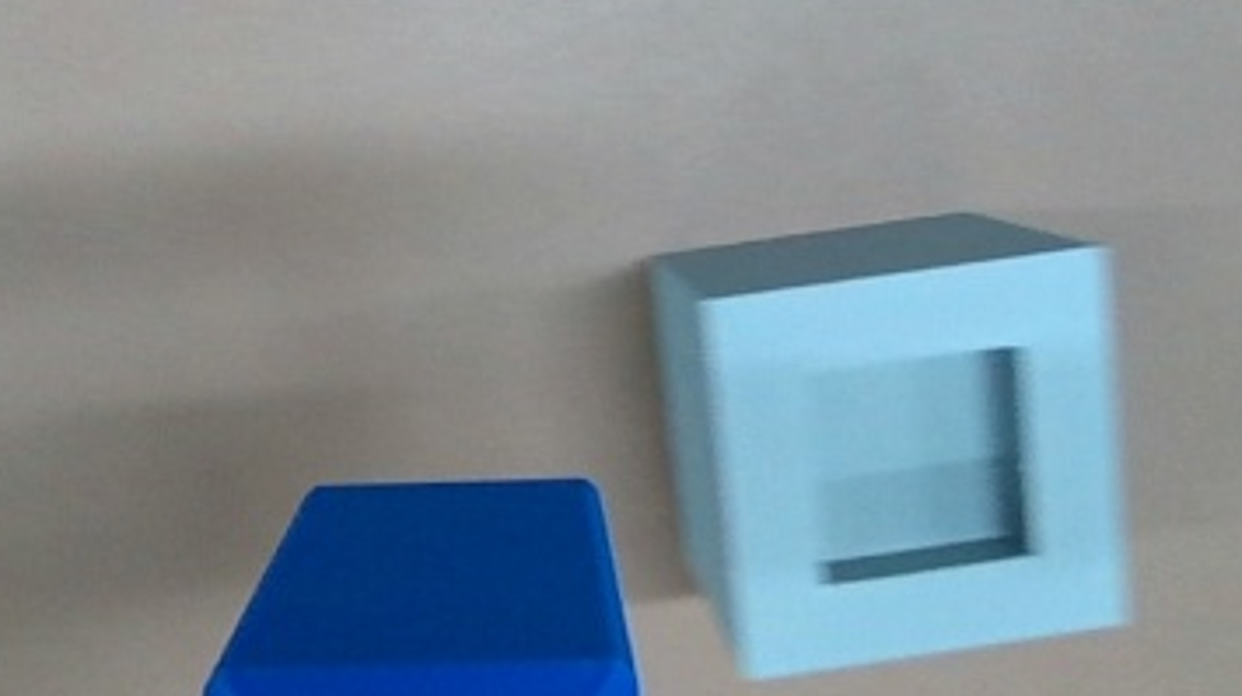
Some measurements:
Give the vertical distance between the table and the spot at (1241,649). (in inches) 0.0
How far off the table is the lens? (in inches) 14.4
